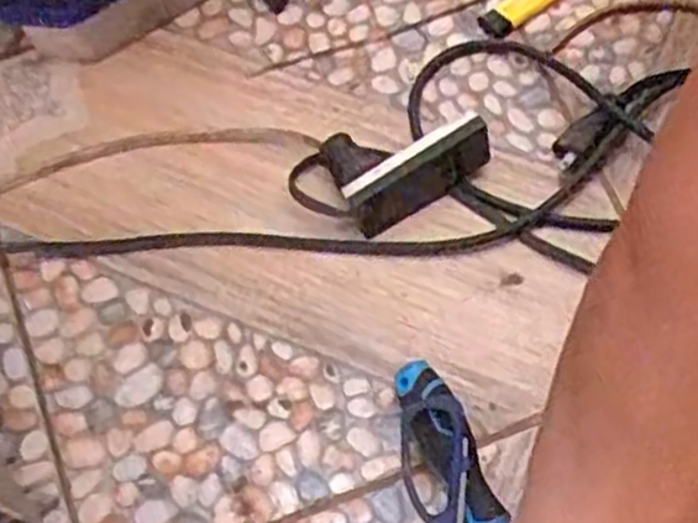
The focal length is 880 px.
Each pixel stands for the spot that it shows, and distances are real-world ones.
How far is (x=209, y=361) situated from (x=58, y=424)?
3.96 inches

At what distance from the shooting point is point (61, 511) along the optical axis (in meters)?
0.54

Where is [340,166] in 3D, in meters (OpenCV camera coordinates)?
(-0.005, -0.063, 0.608)

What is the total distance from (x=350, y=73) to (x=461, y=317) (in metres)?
0.21

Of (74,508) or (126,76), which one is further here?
(126,76)

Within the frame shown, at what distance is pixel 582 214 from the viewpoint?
0.60 meters

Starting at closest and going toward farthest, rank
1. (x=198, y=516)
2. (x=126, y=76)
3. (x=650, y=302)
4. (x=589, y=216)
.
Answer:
(x=650, y=302) < (x=198, y=516) < (x=589, y=216) < (x=126, y=76)

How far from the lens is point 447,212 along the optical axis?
0.60 metres

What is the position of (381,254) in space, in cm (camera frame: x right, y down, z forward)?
(2.2, -0.4, 59.5)

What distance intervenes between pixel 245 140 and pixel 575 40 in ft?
0.84

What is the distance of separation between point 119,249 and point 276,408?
6.27 inches

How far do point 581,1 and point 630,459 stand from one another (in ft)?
1.59

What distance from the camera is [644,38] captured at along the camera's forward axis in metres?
0.66

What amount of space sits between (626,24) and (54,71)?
1.392 feet

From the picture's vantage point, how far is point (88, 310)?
59.4 centimetres

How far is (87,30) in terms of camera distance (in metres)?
0.66

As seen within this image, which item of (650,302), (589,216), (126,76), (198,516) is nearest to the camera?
(650,302)

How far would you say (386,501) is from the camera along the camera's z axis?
52.5cm

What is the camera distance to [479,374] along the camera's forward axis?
0.56 meters

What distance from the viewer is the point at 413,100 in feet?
2.14

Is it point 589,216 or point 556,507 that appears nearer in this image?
point 556,507

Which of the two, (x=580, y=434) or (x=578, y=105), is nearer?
(x=580, y=434)

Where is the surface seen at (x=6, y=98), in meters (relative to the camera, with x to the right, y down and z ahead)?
(-0.248, -0.116, 0.677)
